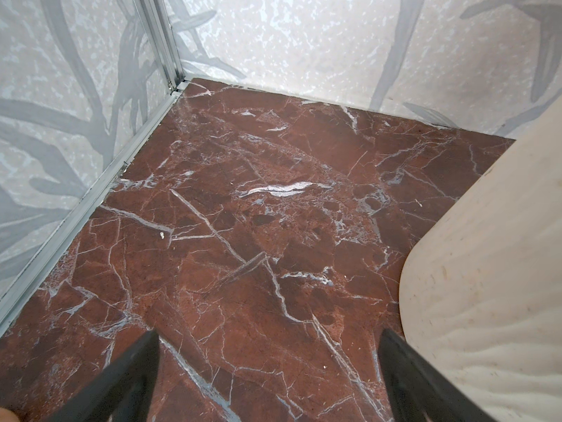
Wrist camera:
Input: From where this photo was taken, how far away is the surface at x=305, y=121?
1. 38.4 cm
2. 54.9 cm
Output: 1. 38.4 cm
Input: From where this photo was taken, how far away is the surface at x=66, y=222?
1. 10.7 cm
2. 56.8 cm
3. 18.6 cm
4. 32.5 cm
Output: 4. 32.5 cm
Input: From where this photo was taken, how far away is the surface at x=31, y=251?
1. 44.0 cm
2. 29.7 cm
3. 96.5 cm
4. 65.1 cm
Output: 2. 29.7 cm
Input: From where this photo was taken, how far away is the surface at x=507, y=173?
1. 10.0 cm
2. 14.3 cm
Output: 2. 14.3 cm
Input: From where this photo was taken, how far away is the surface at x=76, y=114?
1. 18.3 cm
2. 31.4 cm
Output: 2. 31.4 cm
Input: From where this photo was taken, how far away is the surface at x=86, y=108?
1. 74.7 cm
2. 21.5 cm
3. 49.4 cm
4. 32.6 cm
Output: 4. 32.6 cm
